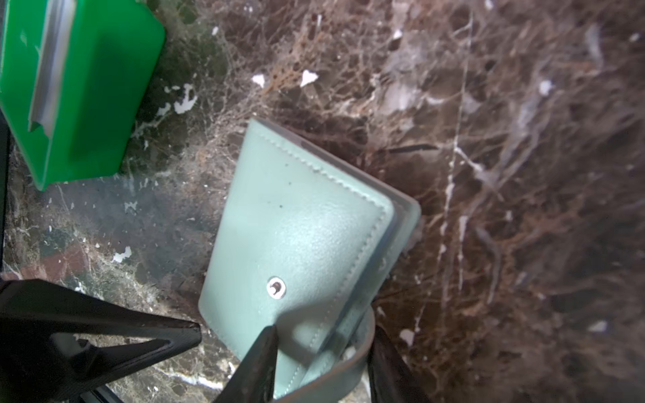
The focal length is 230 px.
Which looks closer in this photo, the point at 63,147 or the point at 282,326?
the point at 282,326

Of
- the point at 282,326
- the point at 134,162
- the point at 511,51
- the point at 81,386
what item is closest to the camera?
the point at 511,51

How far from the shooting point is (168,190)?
0.15 metres

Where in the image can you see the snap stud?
[276, 288]

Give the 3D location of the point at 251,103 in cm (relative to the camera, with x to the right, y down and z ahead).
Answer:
(-3.5, -5.1, 11.7)

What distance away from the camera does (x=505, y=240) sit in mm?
76

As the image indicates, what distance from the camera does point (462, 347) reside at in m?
0.09

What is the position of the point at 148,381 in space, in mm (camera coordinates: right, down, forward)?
(-144, 135, 190)

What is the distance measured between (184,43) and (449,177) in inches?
6.26

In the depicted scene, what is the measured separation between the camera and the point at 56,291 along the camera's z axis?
10.6 centimetres

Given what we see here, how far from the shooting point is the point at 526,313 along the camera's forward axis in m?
0.07

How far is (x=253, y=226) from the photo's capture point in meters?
0.10

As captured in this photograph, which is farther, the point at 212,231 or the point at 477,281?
the point at 212,231

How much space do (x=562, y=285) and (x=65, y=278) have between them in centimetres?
40.1

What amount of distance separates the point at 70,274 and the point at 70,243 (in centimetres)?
3.4

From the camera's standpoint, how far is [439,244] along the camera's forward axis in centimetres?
8.5

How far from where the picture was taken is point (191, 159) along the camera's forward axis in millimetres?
141

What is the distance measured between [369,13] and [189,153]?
12.0 cm
